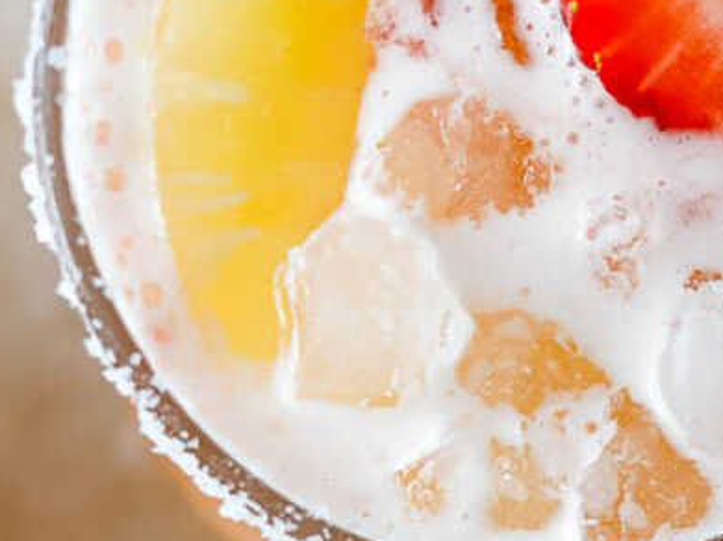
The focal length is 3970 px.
Input: So how far is the crushed ice cube at pixel (364, 310) from the pineapple slice at pixel (279, 45)?
a: 3.4 cm
b: 2.3 cm
Output: b
Input: Any idea how wide the crushed ice cube at pixel (364, 310) is?
Output: 1.5 cm
